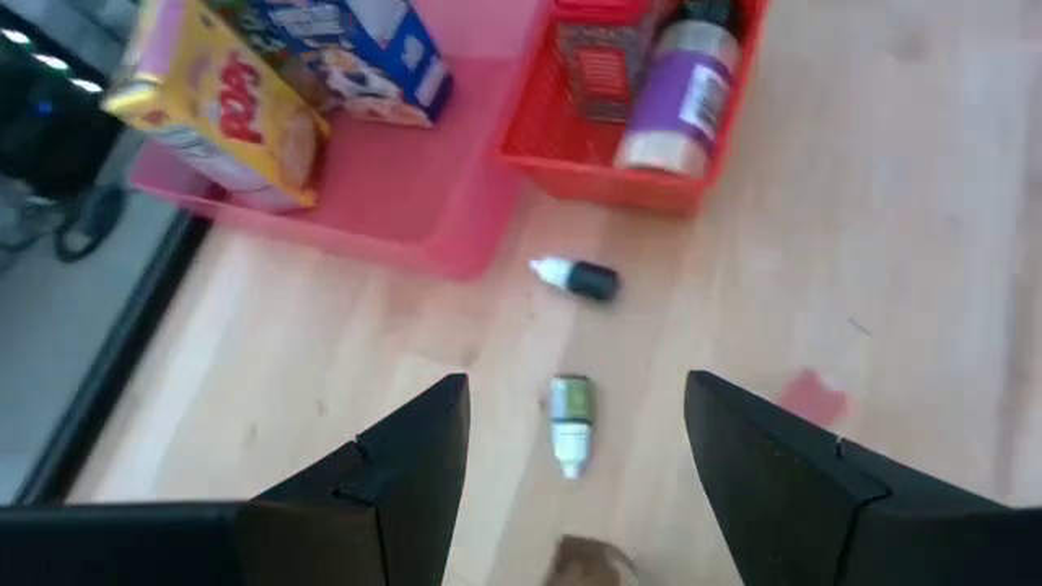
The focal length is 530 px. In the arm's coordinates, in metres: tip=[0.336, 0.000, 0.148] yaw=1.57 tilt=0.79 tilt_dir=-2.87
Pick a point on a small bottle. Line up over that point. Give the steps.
Small bottle: pixel (570, 384)
Spot straight below the gripper: (635, 464)
Offset right in the image ~ -0.027 m
Offset up in the image ~ 0.036 m
Image right, in the arm's axes = (cos(yaw), sin(yaw)) = (cos(1.57), sin(1.57)) = (0.001, 1.000)
Image up, in the arm's axes = (-sin(yaw), cos(yaw)) = (-1.000, 0.001)
Move = offset right * image right + offset up * image up = -0.027 * (0.001, 1.000) + 0.036 * (-1.000, 0.001) = (-0.036, -0.027) m
Goal = tip + move = (0.336, 0.000) + (-0.036, -0.027) = (0.300, -0.027) m
Length of the move = sqrt((-0.036)**2 + (-0.027)**2) = 0.045 m
Lined up before the move (within 0.02 m)? 0.045 >= 0.02, so no
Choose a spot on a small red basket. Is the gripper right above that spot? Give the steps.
Small red basket: pixel (559, 145)
Spot straight below the gripper: (635, 464)
Offset right in the image ~ -0.029 m
Offset up in the image ~ 0.184 m
Image right, in the arm's axes = (cos(yaw), sin(yaw)) = (cos(1.57), sin(1.57)) = (0.001, 1.000)
Image up, in the arm's axes = (-sin(yaw), cos(yaw)) = (-1.000, 0.001)
Move = offset right * image right + offset up * image up = -0.029 * (0.001, 1.000) + 0.184 * (-1.000, 0.001) = (-0.184, -0.029) m
Goal = tip + move = (0.336, 0.000) + (-0.184, -0.029) = (0.152, -0.029) m
Length of the move = sqrt((-0.184)**2 + (-0.029)**2) = 0.186 m
Lined up (within 0.02 m)? 0.186 >= 0.02, so no
